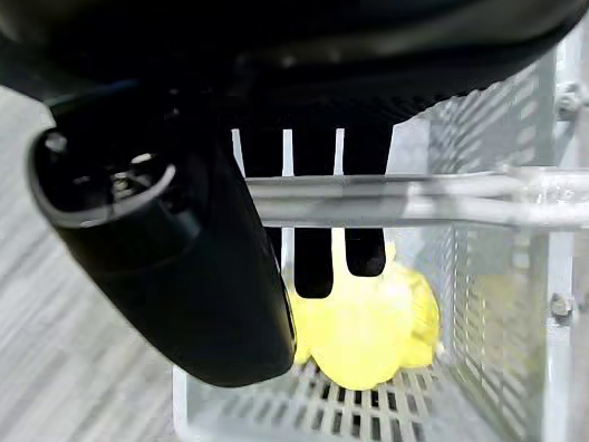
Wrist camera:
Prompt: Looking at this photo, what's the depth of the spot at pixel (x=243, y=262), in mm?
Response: Roughly 70 mm from the viewpoint.

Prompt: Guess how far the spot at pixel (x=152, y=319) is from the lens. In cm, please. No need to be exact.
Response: Roughly 7 cm from the viewpoint.

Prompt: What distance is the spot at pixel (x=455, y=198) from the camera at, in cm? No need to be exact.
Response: That's 10 cm.

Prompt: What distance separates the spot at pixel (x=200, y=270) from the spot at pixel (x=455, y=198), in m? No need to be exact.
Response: ~0.08 m

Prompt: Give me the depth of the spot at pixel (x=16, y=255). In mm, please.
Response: The camera is 773 mm from the spot at pixel (x=16, y=255).

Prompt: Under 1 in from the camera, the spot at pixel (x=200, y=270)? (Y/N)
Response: N

